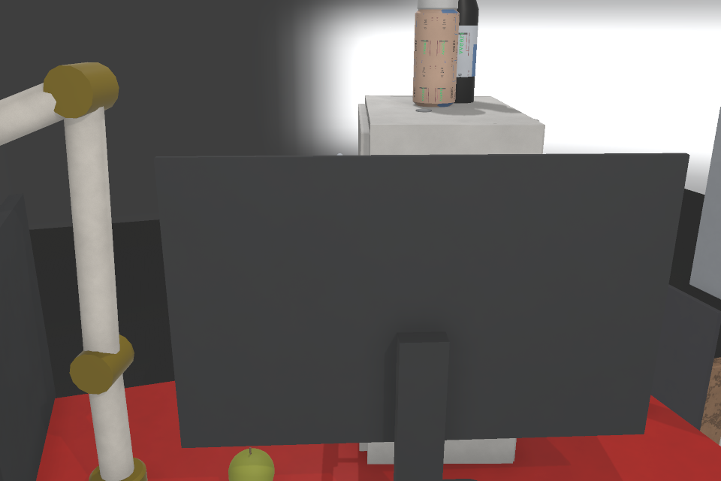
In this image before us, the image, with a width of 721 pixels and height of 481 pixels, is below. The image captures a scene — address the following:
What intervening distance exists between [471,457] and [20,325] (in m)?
0.665

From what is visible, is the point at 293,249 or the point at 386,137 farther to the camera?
the point at 386,137

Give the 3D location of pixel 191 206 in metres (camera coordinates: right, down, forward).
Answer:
(-0.175, -0.035, 0.682)

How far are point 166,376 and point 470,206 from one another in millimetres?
2604

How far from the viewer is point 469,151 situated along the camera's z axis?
2.676 feet

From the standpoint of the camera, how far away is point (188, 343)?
731 millimetres

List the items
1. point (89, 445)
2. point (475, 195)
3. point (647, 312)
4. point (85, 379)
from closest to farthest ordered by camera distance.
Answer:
point (475, 195) → point (647, 312) → point (85, 379) → point (89, 445)

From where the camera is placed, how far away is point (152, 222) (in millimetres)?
5303

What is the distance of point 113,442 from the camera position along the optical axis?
85.0 cm

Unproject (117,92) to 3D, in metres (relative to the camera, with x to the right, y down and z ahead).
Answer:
(-0.277, -0.169, 0.751)

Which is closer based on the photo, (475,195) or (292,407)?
(475,195)

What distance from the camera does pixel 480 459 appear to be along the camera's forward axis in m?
0.959

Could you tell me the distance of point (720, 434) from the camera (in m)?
2.280

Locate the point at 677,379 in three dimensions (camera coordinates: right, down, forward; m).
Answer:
(0.901, 0.396, 1.869)

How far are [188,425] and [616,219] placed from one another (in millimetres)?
535

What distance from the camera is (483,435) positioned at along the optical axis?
2.593ft

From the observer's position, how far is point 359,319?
2.405 ft

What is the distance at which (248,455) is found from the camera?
88.4 cm

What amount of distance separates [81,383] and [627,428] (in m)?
0.670

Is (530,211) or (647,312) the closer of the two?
(530,211)

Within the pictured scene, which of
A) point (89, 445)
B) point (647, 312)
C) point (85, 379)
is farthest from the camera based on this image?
point (89, 445)

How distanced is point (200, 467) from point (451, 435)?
388 millimetres

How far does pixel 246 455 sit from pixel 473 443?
0.323 m
